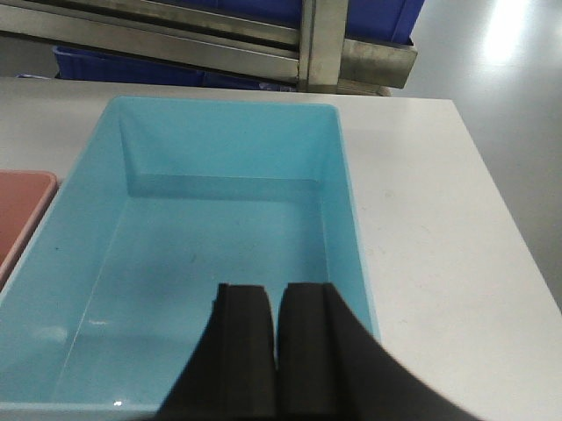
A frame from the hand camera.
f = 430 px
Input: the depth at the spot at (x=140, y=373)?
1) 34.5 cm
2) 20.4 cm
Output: 1
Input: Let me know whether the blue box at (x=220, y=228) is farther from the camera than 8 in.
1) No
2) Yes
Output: 2
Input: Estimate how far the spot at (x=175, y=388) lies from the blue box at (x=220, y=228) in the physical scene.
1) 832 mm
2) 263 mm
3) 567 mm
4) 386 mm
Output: 4
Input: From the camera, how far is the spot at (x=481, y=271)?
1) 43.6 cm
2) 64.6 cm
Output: 1
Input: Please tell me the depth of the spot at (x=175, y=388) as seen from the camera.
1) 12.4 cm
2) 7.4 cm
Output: 2
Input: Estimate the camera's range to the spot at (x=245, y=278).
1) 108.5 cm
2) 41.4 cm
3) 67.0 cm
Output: 2
